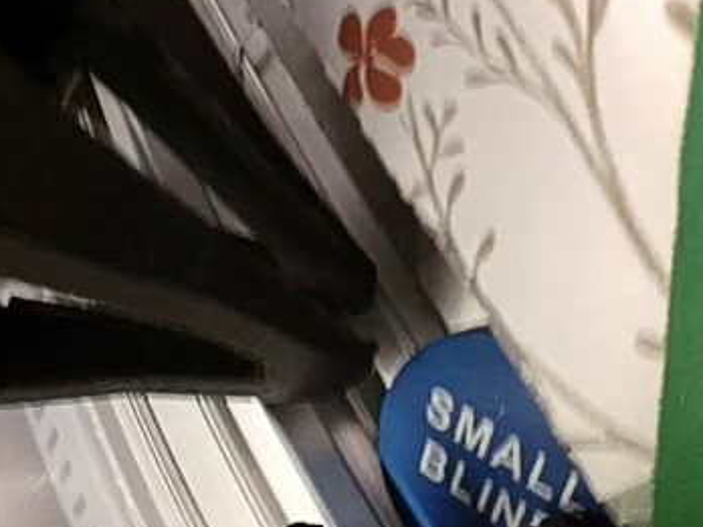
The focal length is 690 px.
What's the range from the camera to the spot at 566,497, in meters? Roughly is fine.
about 0.08 m
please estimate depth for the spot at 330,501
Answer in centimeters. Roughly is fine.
about 11 cm
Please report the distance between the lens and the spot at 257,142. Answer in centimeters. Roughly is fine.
about 10 cm
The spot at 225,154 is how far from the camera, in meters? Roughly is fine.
about 0.09 m
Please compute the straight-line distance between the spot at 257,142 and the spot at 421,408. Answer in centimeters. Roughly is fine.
about 5 cm
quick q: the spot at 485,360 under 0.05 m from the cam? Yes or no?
no
